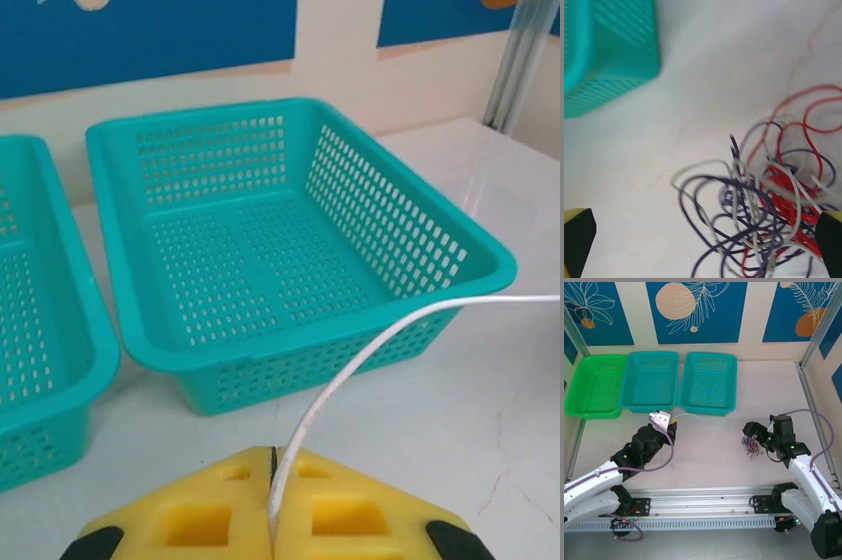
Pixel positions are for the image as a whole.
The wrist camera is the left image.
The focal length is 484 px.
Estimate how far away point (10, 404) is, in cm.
34.6
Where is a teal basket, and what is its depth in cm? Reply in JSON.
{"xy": [280, 233], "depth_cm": 51.9}
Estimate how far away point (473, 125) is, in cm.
75.9
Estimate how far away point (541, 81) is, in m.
0.739
